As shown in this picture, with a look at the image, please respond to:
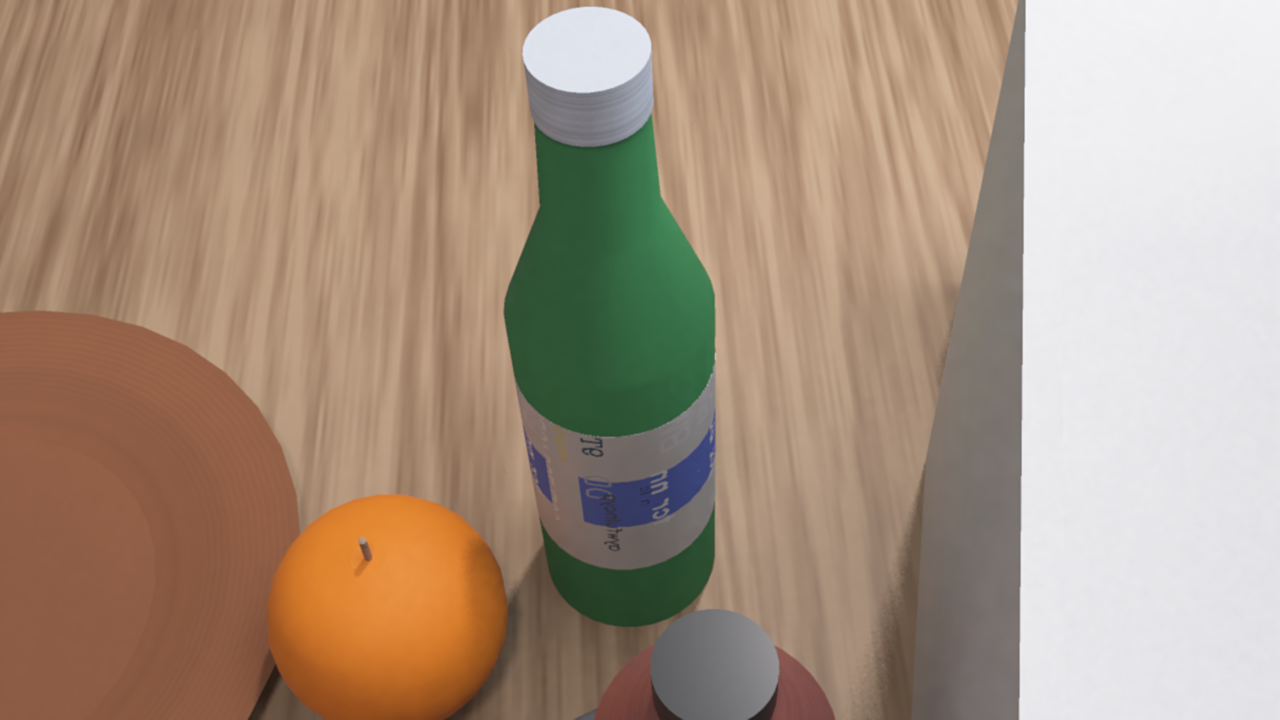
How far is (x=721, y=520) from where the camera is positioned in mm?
536

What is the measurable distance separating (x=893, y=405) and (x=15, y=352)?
341 millimetres

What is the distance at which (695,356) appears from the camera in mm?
410

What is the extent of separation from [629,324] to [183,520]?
226mm

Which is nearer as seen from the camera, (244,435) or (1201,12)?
(1201,12)

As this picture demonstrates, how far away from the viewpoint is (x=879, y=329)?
0.586 meters

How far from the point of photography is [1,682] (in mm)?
503

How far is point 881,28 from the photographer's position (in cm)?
69.5

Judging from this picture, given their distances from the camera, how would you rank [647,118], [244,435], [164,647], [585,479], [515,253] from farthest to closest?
1. [515,253]
2. [244,435]
3. [164,647]
4. [585,479]
5. [647,118]

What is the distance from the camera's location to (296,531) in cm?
52.3

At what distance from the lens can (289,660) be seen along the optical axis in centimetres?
45.3

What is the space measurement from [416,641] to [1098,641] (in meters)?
0.239

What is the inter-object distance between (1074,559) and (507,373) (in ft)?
1.113

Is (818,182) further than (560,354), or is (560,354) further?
(818,182)

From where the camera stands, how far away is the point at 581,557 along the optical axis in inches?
18.91

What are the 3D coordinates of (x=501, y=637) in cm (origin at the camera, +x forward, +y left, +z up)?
(47.3, 4.4, -8.8)

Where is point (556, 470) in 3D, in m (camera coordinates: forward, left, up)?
(0.445, 0.025, -0.033)
